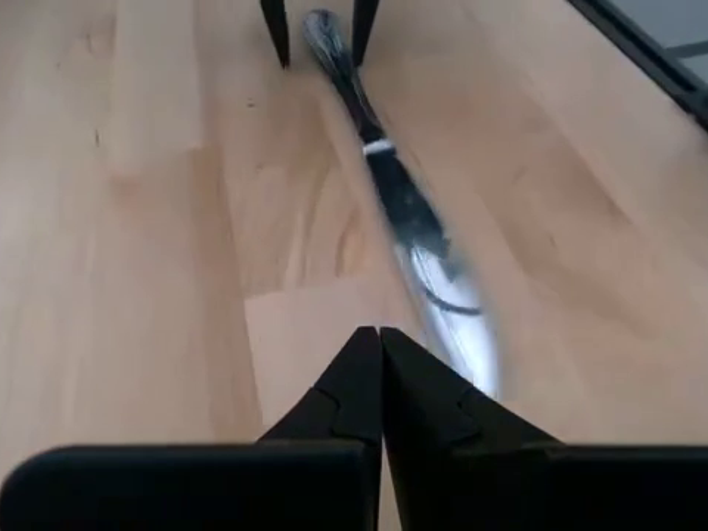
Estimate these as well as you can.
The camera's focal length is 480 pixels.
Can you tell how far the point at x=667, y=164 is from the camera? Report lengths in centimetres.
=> 19.5 cm
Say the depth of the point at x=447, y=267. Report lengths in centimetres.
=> 16.7 cm
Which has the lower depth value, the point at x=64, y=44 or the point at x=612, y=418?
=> the point at x=612, y=418
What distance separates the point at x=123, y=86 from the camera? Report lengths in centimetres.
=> 23.5 cm
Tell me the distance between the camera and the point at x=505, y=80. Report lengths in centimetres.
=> 23.1 cm
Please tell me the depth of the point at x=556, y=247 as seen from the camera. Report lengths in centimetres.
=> 17.1 cm
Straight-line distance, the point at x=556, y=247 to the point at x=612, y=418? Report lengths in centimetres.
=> 6.1 cm
